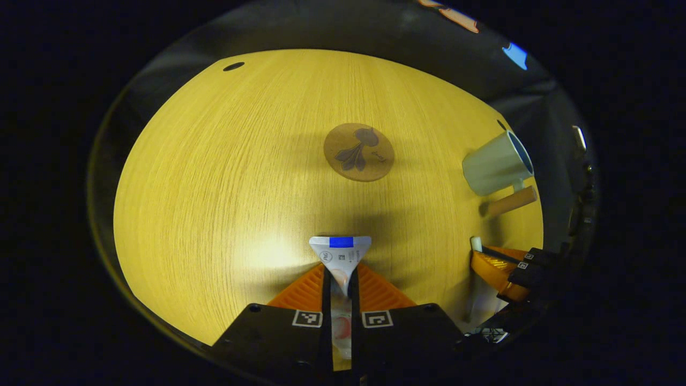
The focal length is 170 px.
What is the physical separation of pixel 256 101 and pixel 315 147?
137 millimetres

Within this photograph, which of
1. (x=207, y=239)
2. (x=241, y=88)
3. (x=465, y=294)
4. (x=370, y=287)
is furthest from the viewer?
(x=241, y=88)

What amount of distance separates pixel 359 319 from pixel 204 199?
0.633 ft

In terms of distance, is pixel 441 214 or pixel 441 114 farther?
pixel 441 114

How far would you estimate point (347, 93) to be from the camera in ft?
0.775

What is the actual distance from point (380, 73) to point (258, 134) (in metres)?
0.313

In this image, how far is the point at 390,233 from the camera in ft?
0.576

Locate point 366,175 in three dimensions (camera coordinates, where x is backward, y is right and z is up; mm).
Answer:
(-191, 25, 28)

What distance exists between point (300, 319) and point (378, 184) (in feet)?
0.547

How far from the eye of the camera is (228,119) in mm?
178

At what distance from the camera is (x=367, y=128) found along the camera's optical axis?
0.216 m

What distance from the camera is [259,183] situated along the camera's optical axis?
0.165 metres

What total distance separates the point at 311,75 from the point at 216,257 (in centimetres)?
34.5

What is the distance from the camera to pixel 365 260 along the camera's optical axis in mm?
160

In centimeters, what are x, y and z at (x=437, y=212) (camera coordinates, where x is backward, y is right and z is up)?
(-19.7, 12.0, -2.3)

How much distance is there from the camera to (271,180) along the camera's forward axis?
169 mm

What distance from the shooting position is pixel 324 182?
0.594 ft

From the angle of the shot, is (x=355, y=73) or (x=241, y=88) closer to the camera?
(x=241, y=88)

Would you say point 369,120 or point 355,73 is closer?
point 369,120

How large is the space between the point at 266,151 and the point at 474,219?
12.14 inches

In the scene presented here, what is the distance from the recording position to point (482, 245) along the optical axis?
17.7 centimetres

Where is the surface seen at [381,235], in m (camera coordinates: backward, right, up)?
(-0.173, 0.039, -0.046)

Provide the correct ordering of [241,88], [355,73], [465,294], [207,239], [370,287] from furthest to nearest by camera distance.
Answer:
[355,73] → [241,88] → [465,294] → [207,239] → [370,287]
